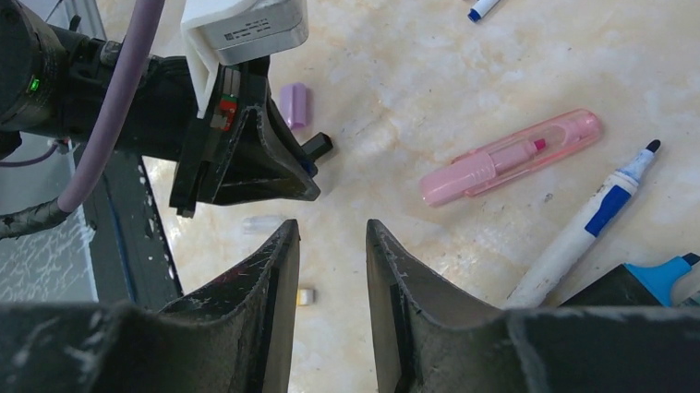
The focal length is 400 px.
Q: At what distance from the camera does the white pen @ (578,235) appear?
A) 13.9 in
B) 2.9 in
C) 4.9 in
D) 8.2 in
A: D
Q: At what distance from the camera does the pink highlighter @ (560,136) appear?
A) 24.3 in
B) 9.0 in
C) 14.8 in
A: B
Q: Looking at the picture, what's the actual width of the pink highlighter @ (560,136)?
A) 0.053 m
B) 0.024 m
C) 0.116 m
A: B
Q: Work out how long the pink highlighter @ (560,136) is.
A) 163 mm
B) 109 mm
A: B
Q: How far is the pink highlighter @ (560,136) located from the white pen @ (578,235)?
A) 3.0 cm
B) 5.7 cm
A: B
